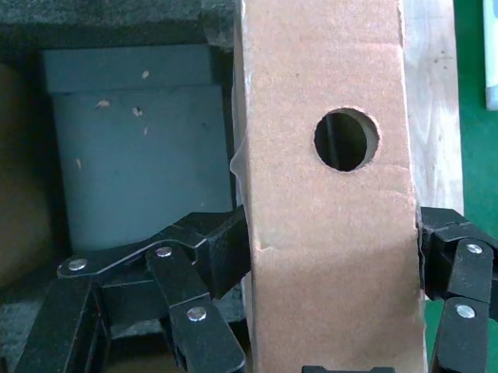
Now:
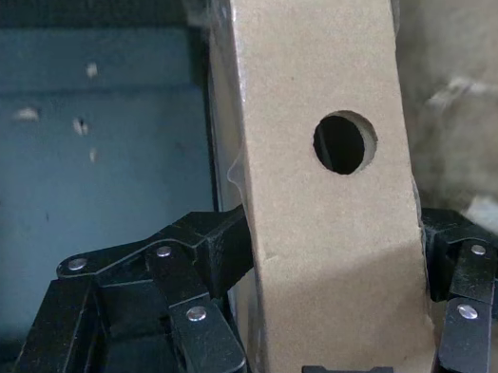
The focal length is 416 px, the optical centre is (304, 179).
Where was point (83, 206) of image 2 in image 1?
[139, 166]
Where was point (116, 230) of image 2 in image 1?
[161, 182]
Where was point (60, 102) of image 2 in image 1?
[124, 95]
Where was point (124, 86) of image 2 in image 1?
[166, 84]
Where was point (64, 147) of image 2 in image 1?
[126, 126]
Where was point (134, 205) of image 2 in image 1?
[173, 166]
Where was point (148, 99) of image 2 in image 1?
[182, 93]
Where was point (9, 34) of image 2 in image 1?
[92, 51]
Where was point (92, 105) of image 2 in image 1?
[145, 97]
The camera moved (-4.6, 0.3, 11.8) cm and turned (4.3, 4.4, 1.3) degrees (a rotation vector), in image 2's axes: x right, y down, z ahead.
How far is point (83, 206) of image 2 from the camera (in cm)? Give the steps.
Same point in image 1: (139, 166)
Lens distortion: small
Without the rotation = (139, 166) rotated by (-4.3, -4.4, -1.3) degrees = (101, 202)
Disparity in x = 101 − 83 = 18 px
Pixels from centre = 101 − 304 = -203 px
Depth = (focal length × move right − pixels from centre × move ahead) ÷ disparity = (416 × (-4.6) − (-203) × 11.8) ÷ 18 = (-1913.6 − (-2395.4)) ÷ 18 = 481.8 ÷ 18 = 26.8 cm
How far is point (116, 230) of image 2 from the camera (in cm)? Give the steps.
Same point in image 1: (161, 182)
Lens distortion: small
Without the rotation = (161, 182) rotated by (-4.3, -4.4, -1.3) degrees = (124, 218)
Disparity in y = 218 − 230 = -12 px
Pixels from centre = 218 − 179 = 39 px
Depth = (focal length × move down − pixels from centre × move ahead) ÷ disparity = (416 × 0.3 − 39 × 11.8) ÷ (-12) = (124.8 − 460.2) ÷ (-12) = -335.4 ÷ (-12) = 27.9 cm
